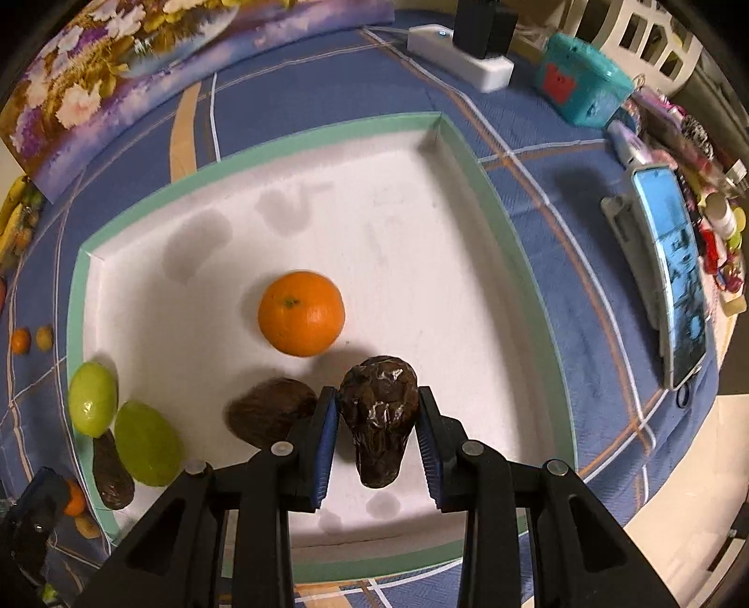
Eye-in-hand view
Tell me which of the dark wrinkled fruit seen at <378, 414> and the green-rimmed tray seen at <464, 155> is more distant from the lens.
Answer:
green-rimmed tray
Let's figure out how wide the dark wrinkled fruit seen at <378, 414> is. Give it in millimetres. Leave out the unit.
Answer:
26
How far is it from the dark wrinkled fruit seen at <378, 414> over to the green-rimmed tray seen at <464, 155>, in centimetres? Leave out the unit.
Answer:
14.1
